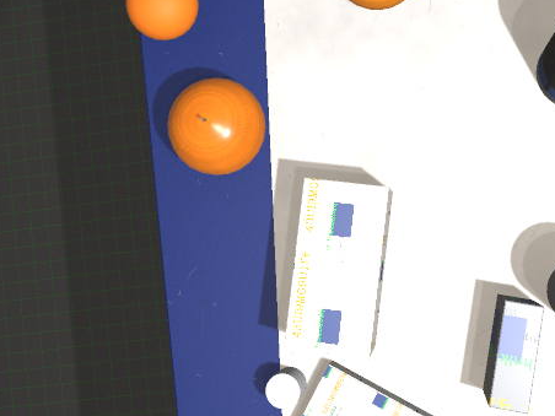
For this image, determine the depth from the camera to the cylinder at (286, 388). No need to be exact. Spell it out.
Twenty-six inches.
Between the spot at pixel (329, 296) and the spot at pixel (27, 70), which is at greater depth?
The spot at pixel (27, 70).
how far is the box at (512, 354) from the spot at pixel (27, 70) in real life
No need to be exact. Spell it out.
Fifty-five inches.
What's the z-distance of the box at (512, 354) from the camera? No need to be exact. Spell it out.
Twenty-four inches.
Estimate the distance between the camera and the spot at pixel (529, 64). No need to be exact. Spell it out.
Twenty-seven inches.
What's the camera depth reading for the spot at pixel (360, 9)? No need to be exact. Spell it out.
Twenty-eight inches.
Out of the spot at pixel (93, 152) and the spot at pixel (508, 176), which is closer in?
The spot at pixel (508, 176).
